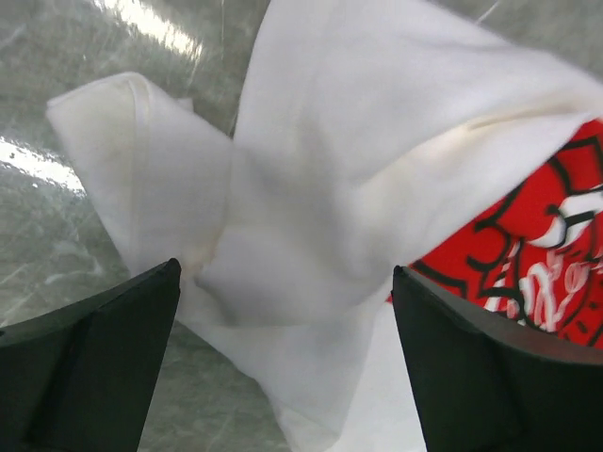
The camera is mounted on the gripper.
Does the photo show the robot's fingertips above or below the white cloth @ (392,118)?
below
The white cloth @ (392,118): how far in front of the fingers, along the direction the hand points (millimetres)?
64
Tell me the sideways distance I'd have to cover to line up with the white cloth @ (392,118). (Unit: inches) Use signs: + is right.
+1.8
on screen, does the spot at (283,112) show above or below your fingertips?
above
